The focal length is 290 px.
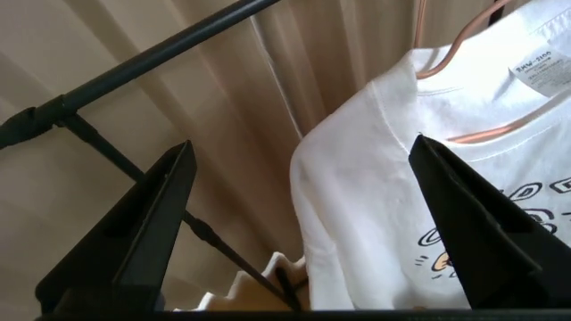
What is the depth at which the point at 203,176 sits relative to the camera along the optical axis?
769 millimetres

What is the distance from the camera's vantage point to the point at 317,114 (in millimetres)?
797

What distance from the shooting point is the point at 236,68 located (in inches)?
23.60
